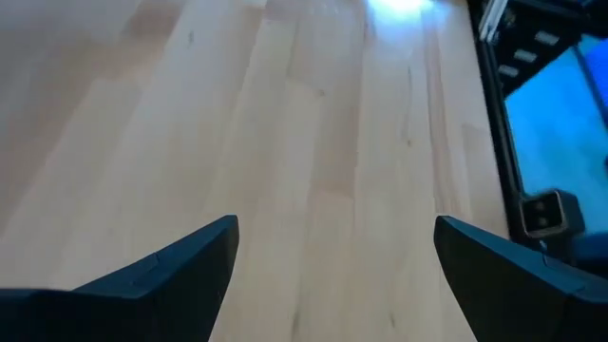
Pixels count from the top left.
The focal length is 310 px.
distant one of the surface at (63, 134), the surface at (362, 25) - The surface at (362, 25)
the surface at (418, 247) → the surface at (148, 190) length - 266 mm
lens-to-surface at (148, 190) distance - 275 mm
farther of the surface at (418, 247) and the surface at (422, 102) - The surface at (422, 102)
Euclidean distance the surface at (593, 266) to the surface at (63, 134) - 527 mm
